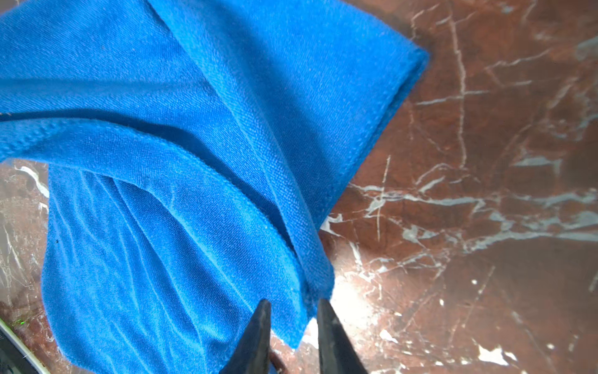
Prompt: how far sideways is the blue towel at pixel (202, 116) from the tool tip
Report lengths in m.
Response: left by 0.051 m

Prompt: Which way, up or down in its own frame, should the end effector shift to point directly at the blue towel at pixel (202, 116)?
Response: up

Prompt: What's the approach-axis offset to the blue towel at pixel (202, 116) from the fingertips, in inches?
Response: 2.7 in

